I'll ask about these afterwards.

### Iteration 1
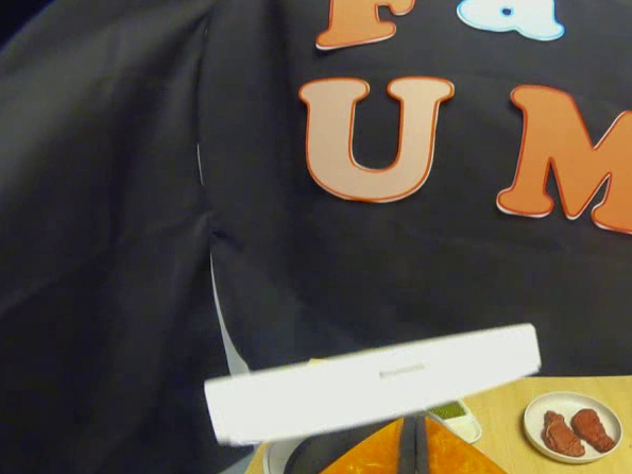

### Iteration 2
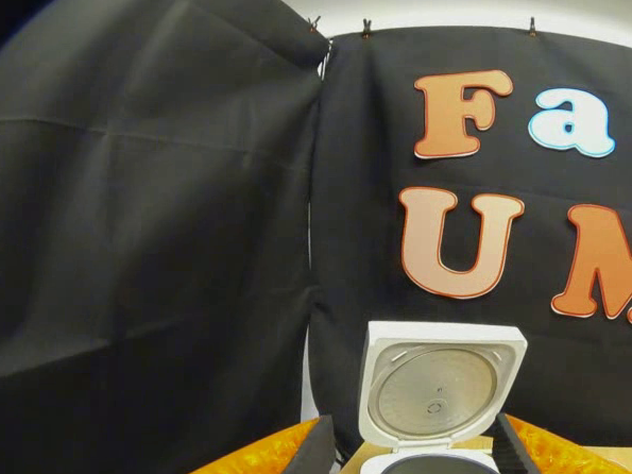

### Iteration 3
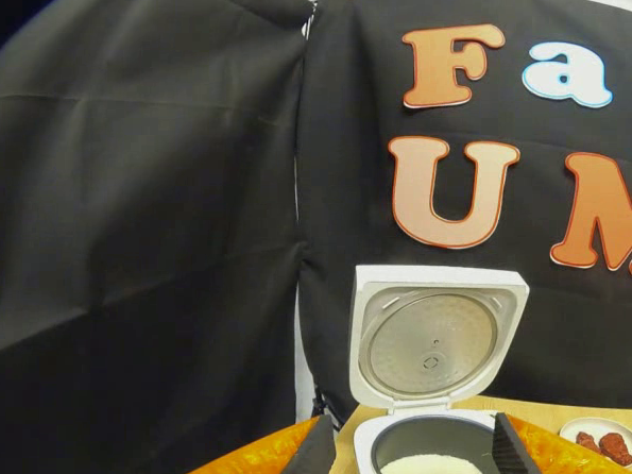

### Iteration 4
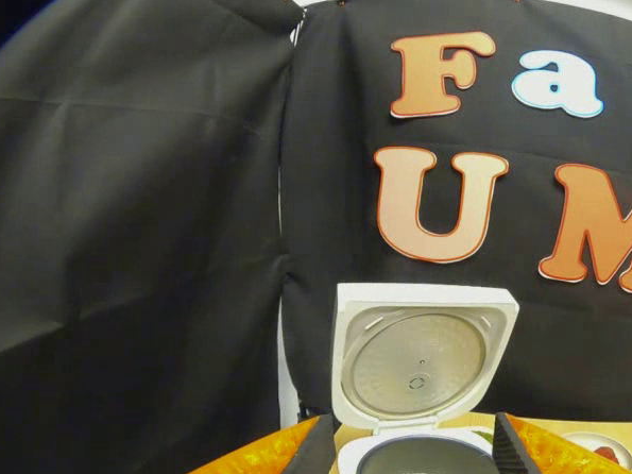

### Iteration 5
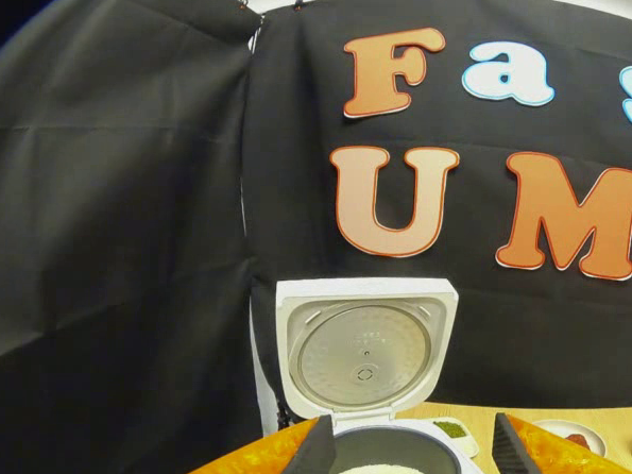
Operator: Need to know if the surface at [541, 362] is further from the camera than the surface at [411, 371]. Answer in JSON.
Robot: {"answer": true}
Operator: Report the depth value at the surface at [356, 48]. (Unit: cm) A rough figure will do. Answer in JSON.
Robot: {"answer_cm": 76}
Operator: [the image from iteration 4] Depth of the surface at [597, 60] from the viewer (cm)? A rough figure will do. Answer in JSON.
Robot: {"answer_cm": 49}
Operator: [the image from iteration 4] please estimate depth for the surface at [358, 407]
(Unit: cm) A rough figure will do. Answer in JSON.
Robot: {"answer_cm": 41}
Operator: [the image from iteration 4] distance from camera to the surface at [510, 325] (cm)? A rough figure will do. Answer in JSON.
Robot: {"answer_cm": 37}
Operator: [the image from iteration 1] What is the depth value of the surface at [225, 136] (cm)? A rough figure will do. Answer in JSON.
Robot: {"answer_cm": 73}
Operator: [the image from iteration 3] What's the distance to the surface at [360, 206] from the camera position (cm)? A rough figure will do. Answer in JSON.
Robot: {"answer_cm": 87}
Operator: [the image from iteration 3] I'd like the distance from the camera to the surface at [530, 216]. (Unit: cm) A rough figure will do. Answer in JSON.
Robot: {"answer_cm": 61}
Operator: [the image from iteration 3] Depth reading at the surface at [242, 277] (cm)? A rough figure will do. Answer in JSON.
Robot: {"answer_cm": 83}
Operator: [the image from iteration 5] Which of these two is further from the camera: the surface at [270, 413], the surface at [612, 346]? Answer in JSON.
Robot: {"answer": "surface at [270, 413]"}
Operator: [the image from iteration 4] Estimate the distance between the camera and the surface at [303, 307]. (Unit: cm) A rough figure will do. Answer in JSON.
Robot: {"answer_cm": 98}
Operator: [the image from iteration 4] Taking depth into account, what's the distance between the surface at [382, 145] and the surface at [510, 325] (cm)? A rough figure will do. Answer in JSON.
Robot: {"answer_cm": 55}
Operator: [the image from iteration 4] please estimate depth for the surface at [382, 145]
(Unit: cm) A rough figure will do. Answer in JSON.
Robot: {"answer_cm": 76}
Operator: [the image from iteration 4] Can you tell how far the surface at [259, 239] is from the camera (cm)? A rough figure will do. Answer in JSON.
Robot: {"answer_cm": 92}
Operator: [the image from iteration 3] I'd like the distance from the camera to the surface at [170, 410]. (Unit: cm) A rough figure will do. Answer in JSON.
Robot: {"answer_cm": 61}
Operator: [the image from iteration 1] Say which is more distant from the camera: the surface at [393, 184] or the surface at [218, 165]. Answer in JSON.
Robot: {"answer": "surface at [218, 165]"}
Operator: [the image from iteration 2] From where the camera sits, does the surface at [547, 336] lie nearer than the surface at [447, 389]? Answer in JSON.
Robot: {"answer": false}
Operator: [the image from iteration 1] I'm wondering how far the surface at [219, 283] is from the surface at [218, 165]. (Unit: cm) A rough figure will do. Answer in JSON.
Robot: {"answer_cm": 35}
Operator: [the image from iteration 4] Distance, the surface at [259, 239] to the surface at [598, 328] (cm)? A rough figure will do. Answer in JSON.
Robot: {"answer_cm": 87}
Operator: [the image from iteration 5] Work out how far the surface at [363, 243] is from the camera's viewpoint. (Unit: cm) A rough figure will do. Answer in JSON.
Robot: {"answer_cm": 77}
